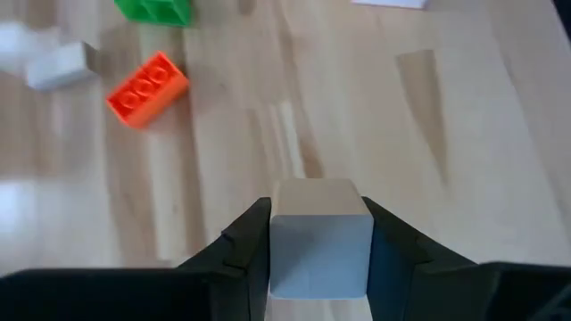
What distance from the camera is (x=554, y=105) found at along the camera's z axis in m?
0.218

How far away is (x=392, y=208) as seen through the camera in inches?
8.66

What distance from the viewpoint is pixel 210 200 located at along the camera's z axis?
0.784ft

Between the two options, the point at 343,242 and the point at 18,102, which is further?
the point at 18,102

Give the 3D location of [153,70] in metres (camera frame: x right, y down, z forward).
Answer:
(-0.116, -0.079, 0.247)

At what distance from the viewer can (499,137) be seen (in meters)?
0.219

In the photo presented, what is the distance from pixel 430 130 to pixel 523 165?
7.0 cm

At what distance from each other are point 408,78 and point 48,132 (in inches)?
13.00

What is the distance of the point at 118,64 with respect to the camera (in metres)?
0.276

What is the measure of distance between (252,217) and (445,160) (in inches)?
7.42

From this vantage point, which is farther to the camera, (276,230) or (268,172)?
(268,172)

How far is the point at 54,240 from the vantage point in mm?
250

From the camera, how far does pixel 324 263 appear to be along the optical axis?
0.281ft

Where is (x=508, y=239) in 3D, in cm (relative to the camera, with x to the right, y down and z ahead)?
(15.9, 5.5, 20.7)

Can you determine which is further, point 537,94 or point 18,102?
point 18,102

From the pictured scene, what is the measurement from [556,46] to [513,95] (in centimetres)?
5.2

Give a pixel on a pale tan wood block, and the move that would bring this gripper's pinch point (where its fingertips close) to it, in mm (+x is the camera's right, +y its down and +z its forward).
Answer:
(319, 233), offset (-1, 1, -26)

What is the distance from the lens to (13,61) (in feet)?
0.958
